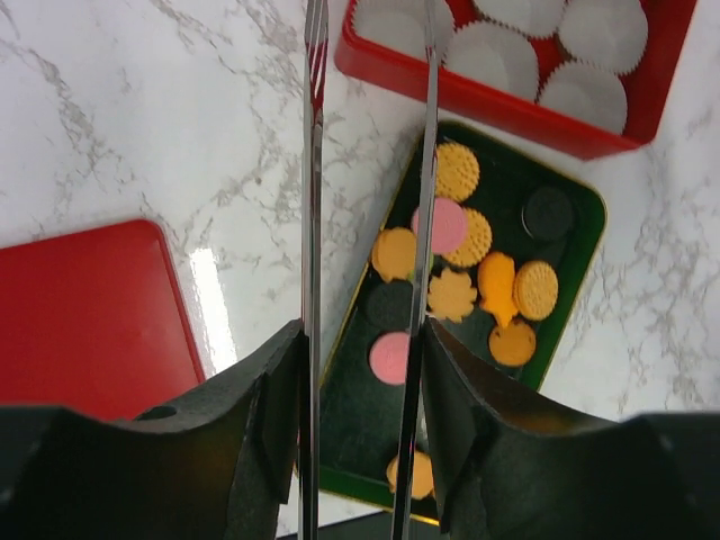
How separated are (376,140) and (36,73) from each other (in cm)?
24.9

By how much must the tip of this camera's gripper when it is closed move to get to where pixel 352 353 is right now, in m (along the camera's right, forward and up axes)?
(-0.010, 0.217, -0.049)

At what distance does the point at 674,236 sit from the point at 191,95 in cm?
44.3

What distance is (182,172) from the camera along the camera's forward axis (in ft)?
1.092

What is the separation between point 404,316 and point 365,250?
0.206 feet

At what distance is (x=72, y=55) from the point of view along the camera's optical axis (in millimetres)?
313

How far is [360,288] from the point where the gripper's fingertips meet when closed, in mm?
208

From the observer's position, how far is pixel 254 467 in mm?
78

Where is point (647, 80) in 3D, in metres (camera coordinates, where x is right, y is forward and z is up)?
(0.226, 0.351, 0.154)

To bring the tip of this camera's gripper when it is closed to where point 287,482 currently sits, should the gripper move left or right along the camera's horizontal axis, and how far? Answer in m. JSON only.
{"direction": "left", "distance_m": 0.018}

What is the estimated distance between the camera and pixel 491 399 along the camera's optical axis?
81 mm

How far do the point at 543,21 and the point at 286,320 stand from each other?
0.311 meters

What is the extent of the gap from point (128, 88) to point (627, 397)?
507 mm

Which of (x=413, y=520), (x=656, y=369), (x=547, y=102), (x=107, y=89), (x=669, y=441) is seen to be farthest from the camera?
(x=656, y=369)

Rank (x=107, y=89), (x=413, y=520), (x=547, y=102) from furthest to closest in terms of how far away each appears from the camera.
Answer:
(x=413, y=520), (x=547, y=102), (x=107, y=89)

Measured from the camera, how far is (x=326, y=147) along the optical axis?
0.350 meters

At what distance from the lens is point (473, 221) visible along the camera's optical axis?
360 millimetres

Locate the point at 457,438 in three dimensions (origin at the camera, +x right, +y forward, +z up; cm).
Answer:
(1.8, 8.6, -3.3)

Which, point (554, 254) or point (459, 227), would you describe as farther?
point (554, 254)

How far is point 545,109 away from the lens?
0.313 meters

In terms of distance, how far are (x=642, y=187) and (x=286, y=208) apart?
1.063 feet

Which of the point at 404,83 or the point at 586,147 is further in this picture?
the point at 586,147

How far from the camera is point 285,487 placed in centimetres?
10.6

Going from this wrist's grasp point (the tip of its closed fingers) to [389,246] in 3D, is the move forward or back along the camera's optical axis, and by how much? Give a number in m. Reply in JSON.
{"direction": "forward", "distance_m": 0.183}

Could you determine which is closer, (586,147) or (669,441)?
(669,441)

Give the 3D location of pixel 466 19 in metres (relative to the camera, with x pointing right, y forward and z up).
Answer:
(0.077, 0.338, 0.195)

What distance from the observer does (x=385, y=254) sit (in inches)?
13.07
